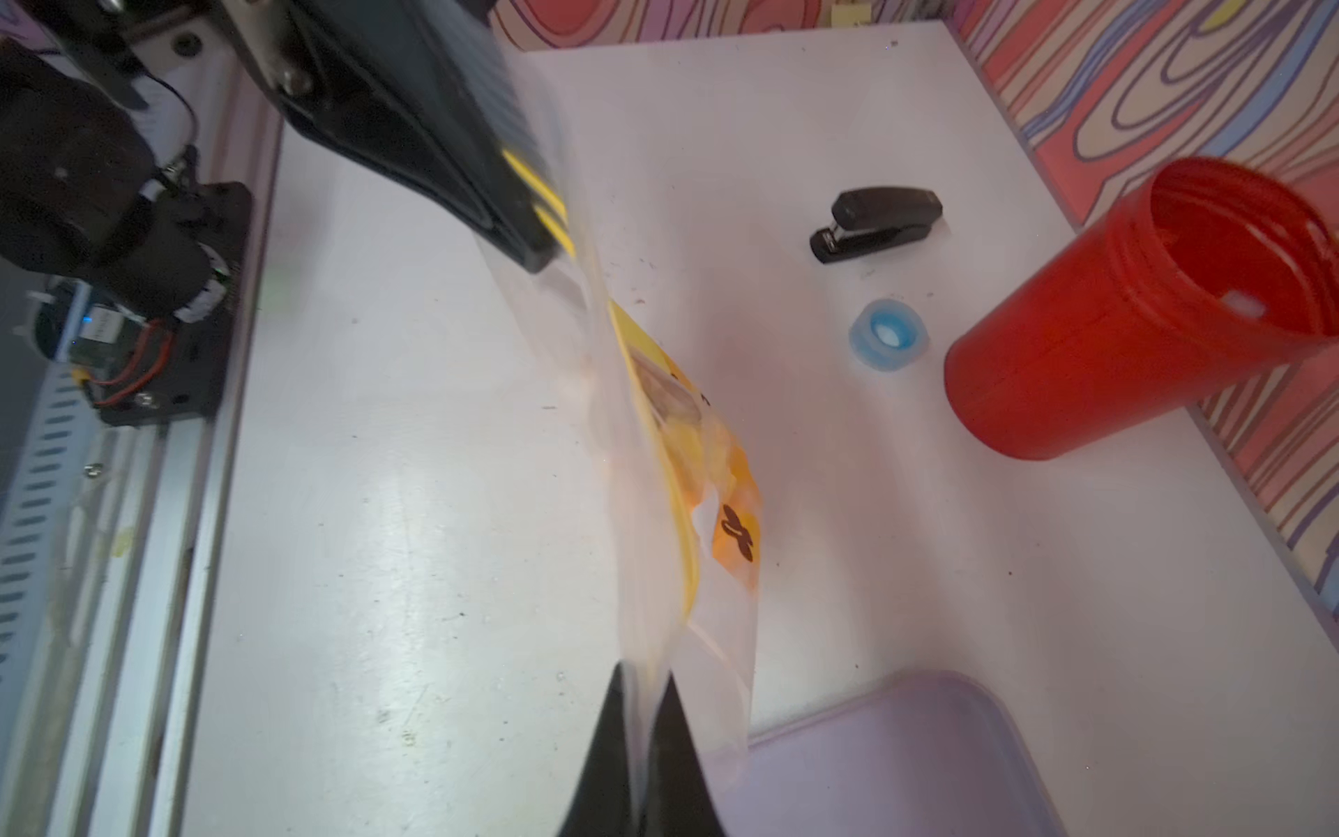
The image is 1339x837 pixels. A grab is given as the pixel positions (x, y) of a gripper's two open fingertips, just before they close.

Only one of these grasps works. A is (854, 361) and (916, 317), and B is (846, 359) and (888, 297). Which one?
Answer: B

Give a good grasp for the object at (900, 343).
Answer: [[867, 296], [889, 382]]

